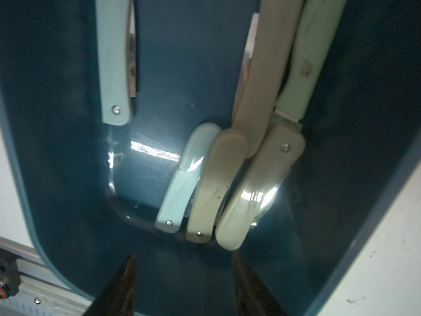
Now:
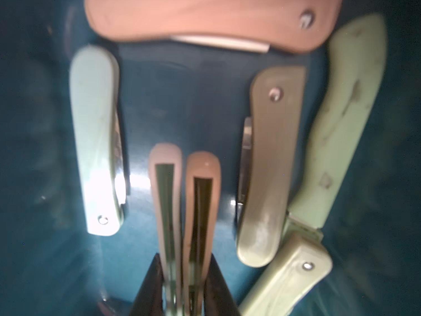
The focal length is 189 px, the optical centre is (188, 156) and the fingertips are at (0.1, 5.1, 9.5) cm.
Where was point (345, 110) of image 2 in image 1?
out of view
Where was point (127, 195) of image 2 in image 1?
[137, 91]
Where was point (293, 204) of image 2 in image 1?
[280, 97]
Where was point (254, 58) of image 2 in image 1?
out of view
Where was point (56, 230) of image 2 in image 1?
[76, 116]
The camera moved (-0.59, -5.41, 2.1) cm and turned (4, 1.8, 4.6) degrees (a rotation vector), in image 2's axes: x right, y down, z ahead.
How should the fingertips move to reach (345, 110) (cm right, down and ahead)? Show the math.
In image 1: out of view, so can't triangulate
Estimated depth ≈ 7.9 cm
Right of the camera = (x - centre x) · depth / focal length = (345 - 188) · 7.9 / 189 = 6.6 cm
Down from the camera = (y - centre y) · depth / focal length = (110 - 156) · 7.9 / 189 = -1.9 cm
Offset = (right, down, depth) - fingertips = (6.6, -1.9, 7.9) - (0.1, 5.1, 9.5) = (6.5, -7.0, -1.6) cm
Between the fingers? no
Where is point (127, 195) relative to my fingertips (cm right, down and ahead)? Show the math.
In image 1: (137, 91)
Lens distortion: small, but non-square pixels can throw off triangulation
Estimated depth ≈ 11.8 cm
Right of the camera = (x - centre x) · depth / focal length = (127 - 188) · 11.8 / 189 = -3.8 cm
Down from the camera = (y - centre y) · depth / focal length = (195 - 156) · 11.8 / 189 = 2.4 cm
Offset = (right, down, depth) - fingertips = (-3.8, 2.4, 11.8) - (0.1, 5.1, 9.5) = (-3.9, -2.7, 2.3) cm
Between the fingers? no
